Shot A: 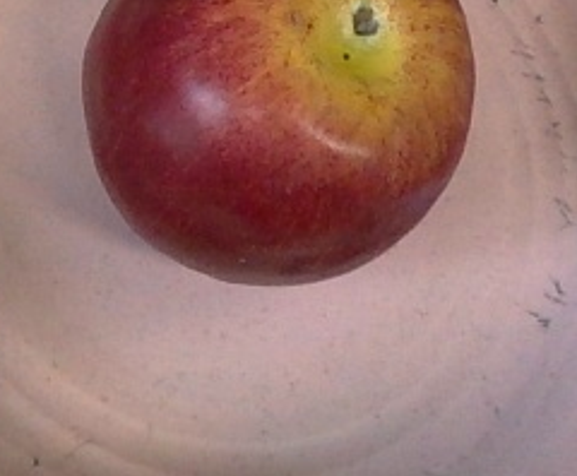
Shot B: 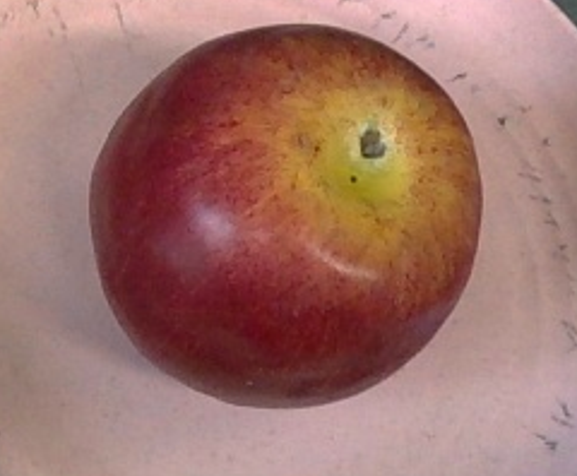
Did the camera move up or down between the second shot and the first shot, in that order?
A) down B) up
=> A
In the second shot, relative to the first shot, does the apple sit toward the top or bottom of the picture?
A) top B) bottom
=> B
